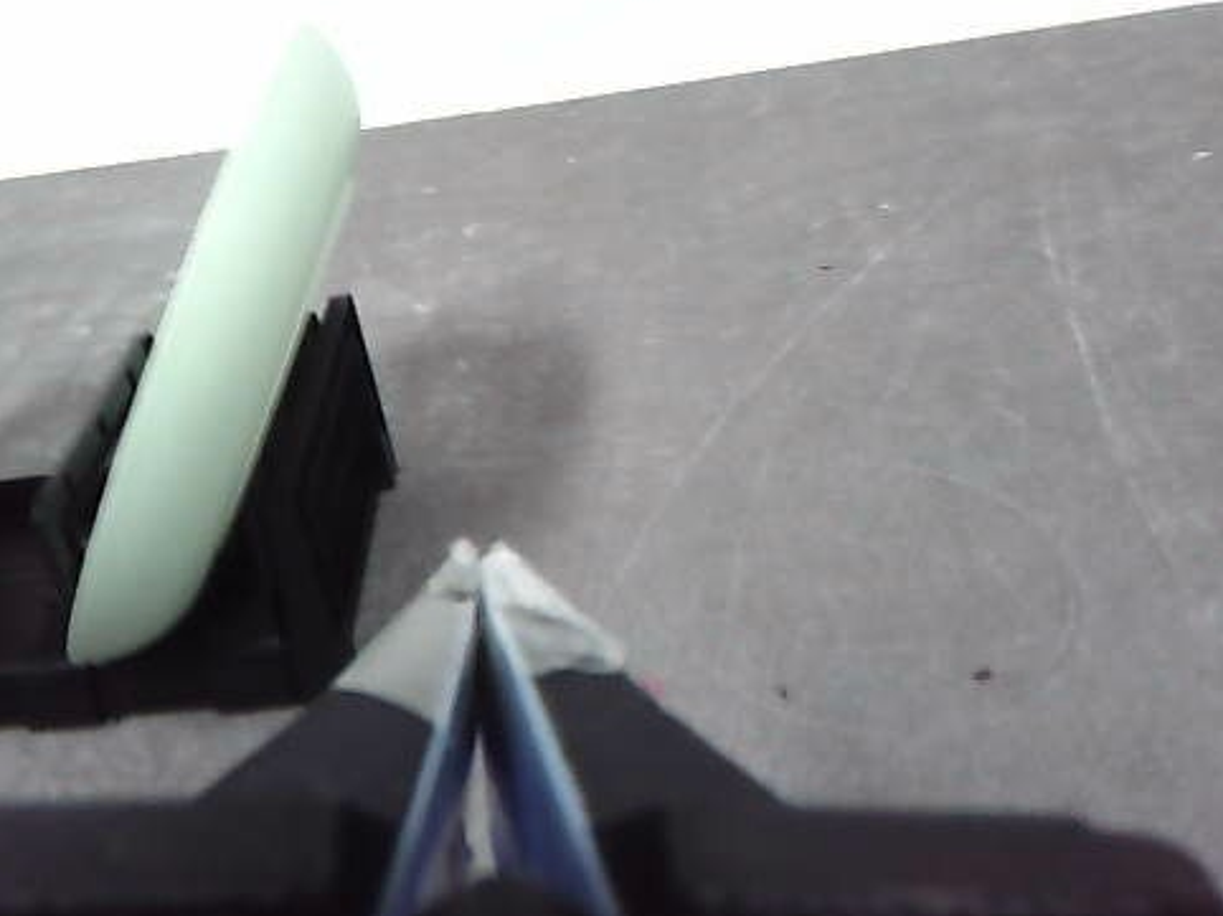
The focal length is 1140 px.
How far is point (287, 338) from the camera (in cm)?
28.0
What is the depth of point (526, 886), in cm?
8.3
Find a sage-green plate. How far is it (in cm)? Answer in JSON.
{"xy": [224, 356], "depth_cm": 25.7}
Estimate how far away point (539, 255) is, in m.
0.576
